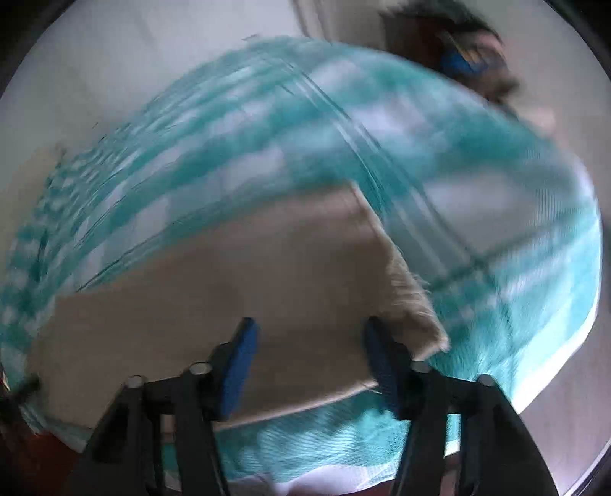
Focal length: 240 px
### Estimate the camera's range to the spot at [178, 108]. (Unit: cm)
Its depth is about 52.4 centimeters.

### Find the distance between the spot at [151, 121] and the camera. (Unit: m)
0.589 meters.

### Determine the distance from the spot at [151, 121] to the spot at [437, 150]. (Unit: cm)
Just about 89.1 centimeters.

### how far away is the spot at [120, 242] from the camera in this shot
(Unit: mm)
It's 276 millimeters away.

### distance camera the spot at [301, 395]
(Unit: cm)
It's about 10.4 centimeters away.

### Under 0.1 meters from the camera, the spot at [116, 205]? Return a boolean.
false

